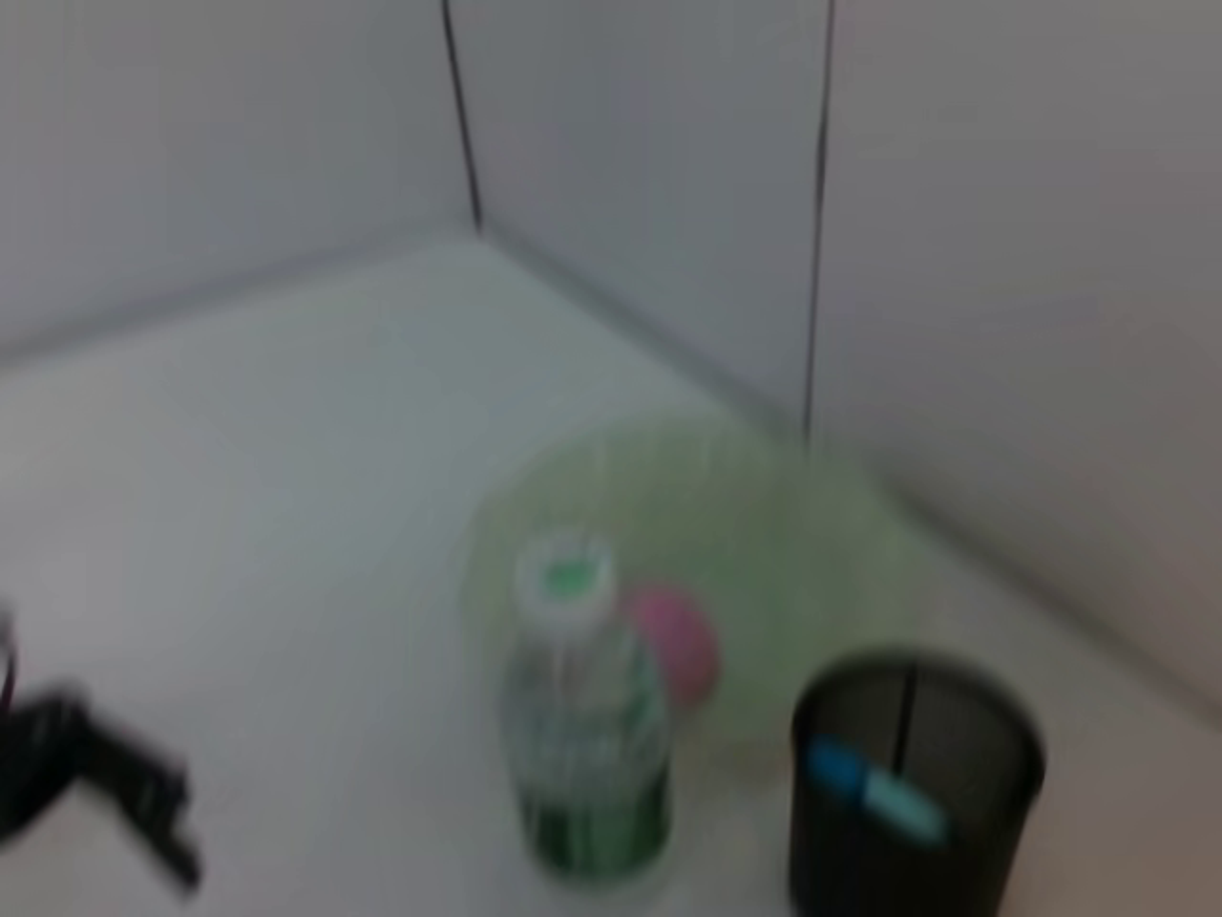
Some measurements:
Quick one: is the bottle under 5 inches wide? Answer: Yes
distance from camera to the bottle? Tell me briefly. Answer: That's 15.6 inches.
